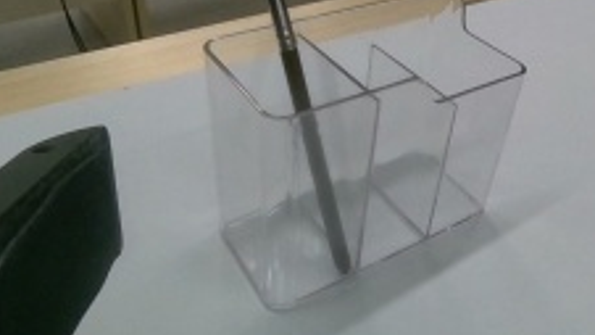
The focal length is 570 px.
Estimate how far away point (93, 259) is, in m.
0.08
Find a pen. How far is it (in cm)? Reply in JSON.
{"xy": [283, 27], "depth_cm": 23.2}
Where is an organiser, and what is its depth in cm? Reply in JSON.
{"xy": [414, 85], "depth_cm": 20.8}
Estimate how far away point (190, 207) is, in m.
0.29
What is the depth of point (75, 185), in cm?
7.8
